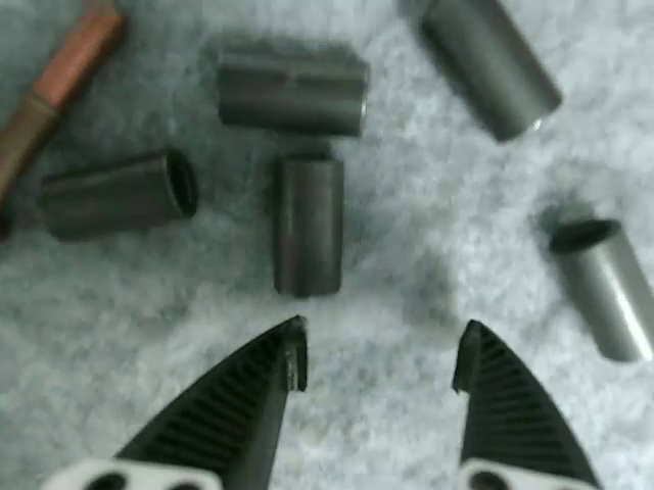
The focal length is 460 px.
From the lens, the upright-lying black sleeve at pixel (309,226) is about five inches away.
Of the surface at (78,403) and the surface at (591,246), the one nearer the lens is the surface at (591,246).
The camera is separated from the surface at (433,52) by four inches.
